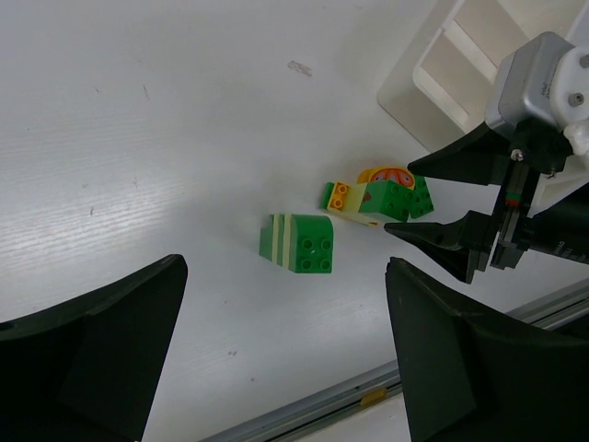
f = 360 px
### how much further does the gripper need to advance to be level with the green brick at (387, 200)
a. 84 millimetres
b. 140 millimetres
b

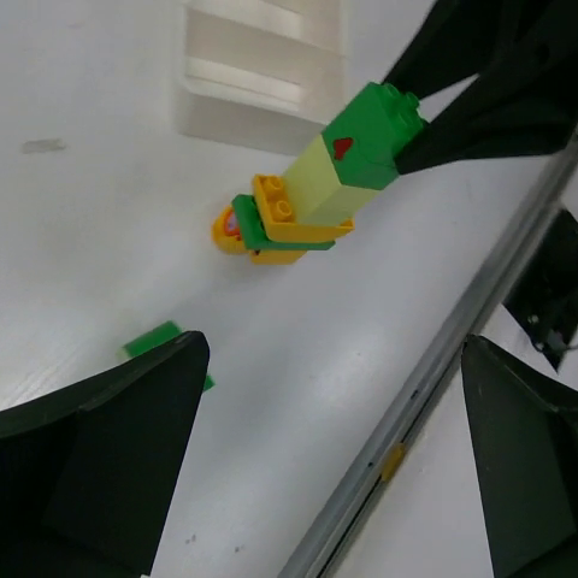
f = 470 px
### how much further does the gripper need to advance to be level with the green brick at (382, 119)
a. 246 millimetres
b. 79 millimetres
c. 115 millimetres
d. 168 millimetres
c

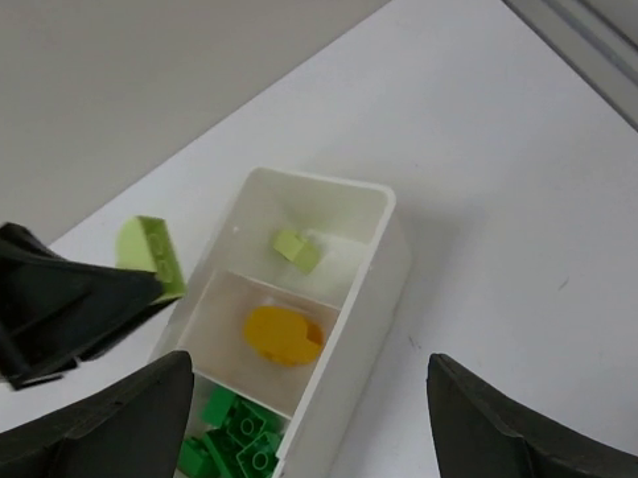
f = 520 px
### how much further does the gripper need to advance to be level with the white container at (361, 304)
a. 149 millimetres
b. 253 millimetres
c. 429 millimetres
a

